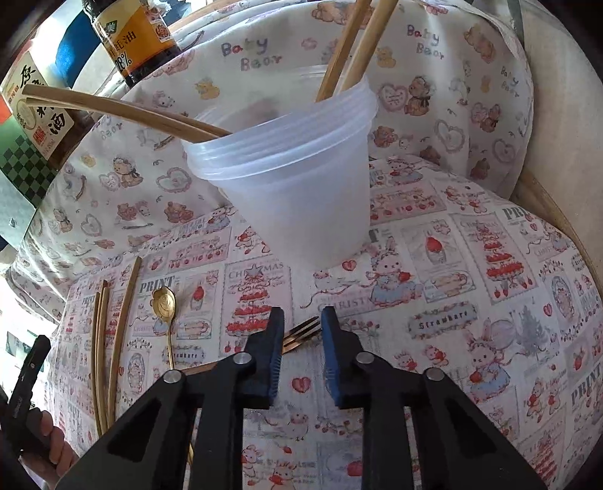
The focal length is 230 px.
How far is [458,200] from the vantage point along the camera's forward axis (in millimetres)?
153

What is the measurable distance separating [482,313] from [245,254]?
0.566ft

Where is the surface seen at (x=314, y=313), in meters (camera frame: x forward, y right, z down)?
(0.136, 0.008, 0.036)

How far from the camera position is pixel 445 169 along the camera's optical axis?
177 millimetres

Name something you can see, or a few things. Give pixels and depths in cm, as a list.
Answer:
- gold spoon (165,302): 16.5 cm
- gold fork (303,331): 13.1 cm
- plastic cup (302,196): 9.5 cm

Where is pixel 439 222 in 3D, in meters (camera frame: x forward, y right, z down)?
(0.145, 0.099, -0.023)

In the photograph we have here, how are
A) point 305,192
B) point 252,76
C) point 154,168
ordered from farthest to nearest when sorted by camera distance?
point 154,168 → point 252,76 → point 305,192

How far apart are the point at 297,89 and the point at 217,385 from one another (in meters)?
0.17

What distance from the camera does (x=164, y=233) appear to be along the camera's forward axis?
0.23 m

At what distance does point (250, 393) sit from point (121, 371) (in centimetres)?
18.7

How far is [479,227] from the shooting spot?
0.14 m

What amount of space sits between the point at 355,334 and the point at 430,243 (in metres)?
0.09

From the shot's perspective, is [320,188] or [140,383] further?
[140,383]

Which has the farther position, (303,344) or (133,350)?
(133,350)

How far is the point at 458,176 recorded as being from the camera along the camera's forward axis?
17.1 cm

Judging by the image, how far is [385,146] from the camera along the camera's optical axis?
0.18m

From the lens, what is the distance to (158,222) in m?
0.22

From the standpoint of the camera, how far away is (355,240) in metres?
0.14
